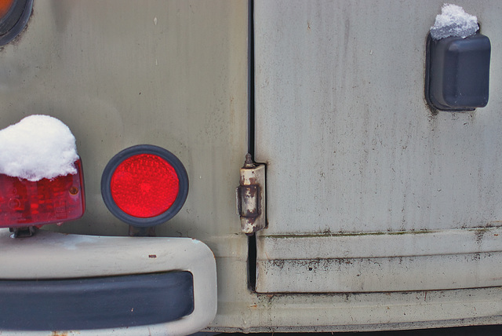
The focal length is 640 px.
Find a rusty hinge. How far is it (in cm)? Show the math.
Position in the image: (252, 196)
Endpoints: (249, 153), (251, 234)
Size in the image = sqrt((251 - 249)^2 + (234 - 153)^2) = 81 px
Actual size: about 8.6 cm
Depth = focal length * actual size / size in the image = 640 * 8.6 / 81 = 68.0 cm
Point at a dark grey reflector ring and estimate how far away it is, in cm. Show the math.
Position in the image: (132, 153)
Endpoints: (101, 187), (187, 183)
Size in the image = sqrt((187 - 101)^2 + (187 - 183)^2) = 86 px
Actual size: about 8.9 cm
Depth = focal length * actual size / size in the image = 640 * 8.9 / 86 = 66.2 cm
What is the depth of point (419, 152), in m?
0.688
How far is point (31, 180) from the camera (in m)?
0.613
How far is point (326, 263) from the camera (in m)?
0.708
